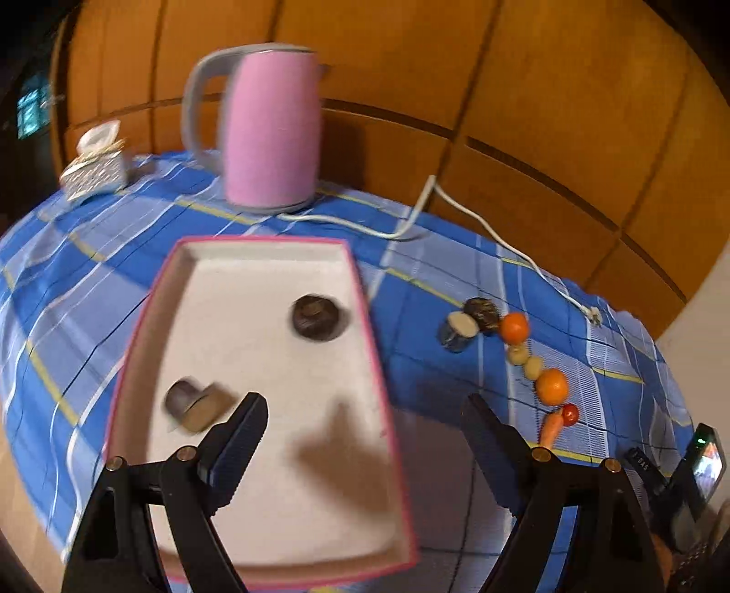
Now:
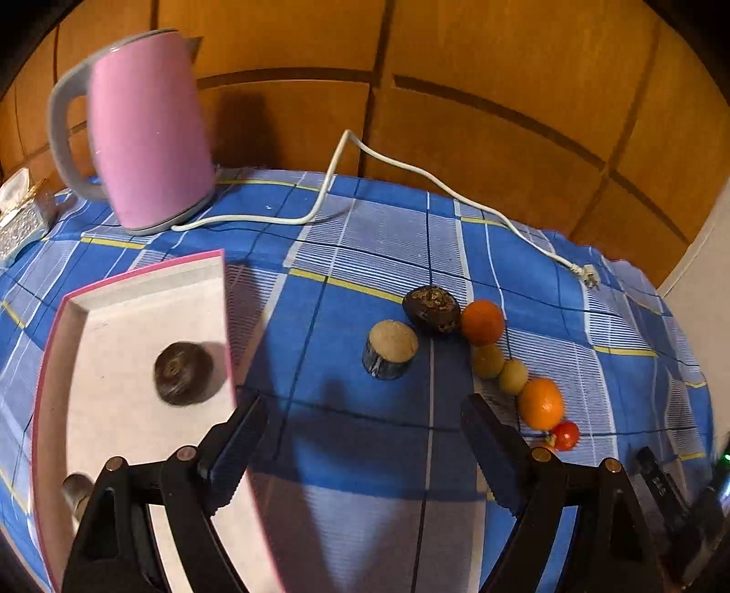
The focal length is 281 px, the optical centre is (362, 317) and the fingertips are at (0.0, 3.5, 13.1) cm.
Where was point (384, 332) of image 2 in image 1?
[457, 318]
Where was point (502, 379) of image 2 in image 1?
[526, 368]
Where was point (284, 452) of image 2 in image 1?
[388, 383]
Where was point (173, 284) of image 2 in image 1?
[297, 257]
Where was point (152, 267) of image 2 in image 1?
[276, 238]
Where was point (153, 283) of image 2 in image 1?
[277, 251]
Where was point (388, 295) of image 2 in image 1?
[451, 300]
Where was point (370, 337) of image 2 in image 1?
[448, 319]
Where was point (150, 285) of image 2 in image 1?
[274, 252]
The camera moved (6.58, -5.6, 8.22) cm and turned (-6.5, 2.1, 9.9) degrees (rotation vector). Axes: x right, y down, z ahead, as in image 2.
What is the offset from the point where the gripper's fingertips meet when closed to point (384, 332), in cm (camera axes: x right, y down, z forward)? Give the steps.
Match in image 1: (457, 318)
Lens distortion: small
Corrected for the turn = (457, 318) rotated by (6.5, -2.1, -9.9) degrees = (443, 271)
Parallax in y = 271 − 332 = -61 px
Pixels from centre = 271 − 317 = -46 px
Depth = (focal length × move down − pixels from centre × move ahead) ÷ parallax = (281 × (-5.6) − (-46) × 8.22) ÷ (-61) = (-1573.6 − (-378.12)) ÷ (-61) = -1195.48 ÷ (-61) = 19.6 cm
Right of the camera = (x − centre x) × depth ÷ focal length = (384 − 362) × 19.6 ÷ 281 = 1.5 cm
Down from the camera = (y − centre y) × depth ÷ focal length = (332 − 317) × 19.6 ÷ 281 = 1.0 cm
Offset = (right, down, depth) − fingertips = (1.5, 1.0, 19.6) − (0.0, 3.5, 13.1) = (1.5, -2.5, 6.5) cm
Between the fingers? no
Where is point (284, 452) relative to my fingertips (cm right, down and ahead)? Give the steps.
Match in image 1: (388, 383)
Lens distortion: too large to triangulate
Depth ≈ 15.1 cm
Right of the camera ≈ -4.7 cm
Down from the camera ≈ 8.1 cm
Offset = (right, down, depth) − fingertips = (-4.7, 8.1, 15.1) − (0.0, 3.5, 13.1) = (-4.7, 4.6, 2.0) cm
Between the fingers? no
